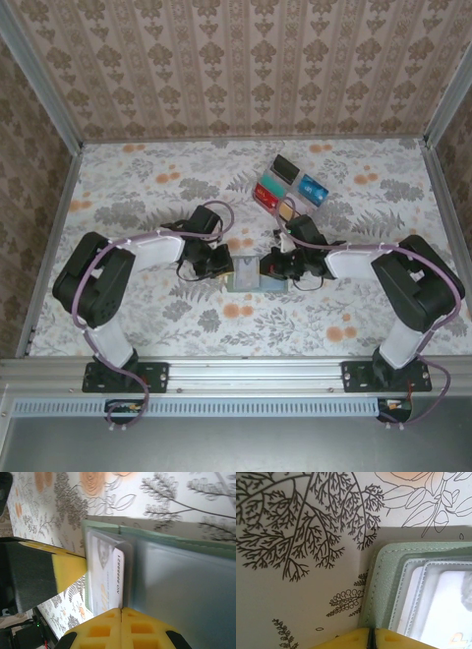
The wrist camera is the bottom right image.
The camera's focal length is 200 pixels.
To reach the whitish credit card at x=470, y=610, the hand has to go right.
